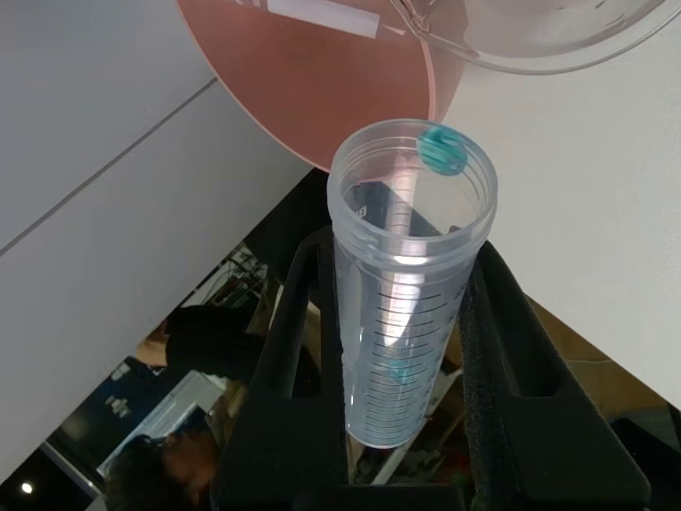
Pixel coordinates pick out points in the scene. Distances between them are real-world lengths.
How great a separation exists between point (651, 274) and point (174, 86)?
0.358 metres

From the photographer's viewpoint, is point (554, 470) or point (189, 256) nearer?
point (554, 470)

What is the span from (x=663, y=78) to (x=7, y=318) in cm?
46.7

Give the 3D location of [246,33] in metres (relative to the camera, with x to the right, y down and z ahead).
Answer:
(-0.049, -0.118, 0.267)

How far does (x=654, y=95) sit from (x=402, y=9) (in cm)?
14.1

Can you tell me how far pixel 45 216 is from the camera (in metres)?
0.369

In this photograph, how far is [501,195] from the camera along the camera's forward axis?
318 mm

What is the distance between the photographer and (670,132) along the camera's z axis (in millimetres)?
213

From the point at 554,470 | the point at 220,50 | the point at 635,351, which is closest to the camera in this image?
the point at 554,470

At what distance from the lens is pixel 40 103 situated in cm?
30.4

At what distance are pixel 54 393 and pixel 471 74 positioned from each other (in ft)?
1.773

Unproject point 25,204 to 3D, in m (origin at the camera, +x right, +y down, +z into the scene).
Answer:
(-0.215, -0.035, 0.346)

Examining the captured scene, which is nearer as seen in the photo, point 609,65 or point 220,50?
point 609,65

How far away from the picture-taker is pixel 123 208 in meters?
0.442

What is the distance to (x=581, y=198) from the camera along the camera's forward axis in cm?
27.5

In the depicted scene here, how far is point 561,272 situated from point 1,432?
552 millimetres

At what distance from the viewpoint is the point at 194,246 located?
24.16 inches

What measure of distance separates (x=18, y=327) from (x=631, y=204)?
46.4 centimetres

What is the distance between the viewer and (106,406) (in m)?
2.472

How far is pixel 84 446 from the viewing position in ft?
7.901

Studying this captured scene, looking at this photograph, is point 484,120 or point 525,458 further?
point 484,120

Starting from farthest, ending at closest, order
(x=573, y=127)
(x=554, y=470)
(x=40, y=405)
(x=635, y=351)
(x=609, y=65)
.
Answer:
(x=40, y=405)
(x=635, y=351)
(x=573, y=127)
(x=609, y=65)
(x=554, y=470)

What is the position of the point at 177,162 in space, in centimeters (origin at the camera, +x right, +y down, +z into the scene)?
(-15.0, -8.6, 46.6)
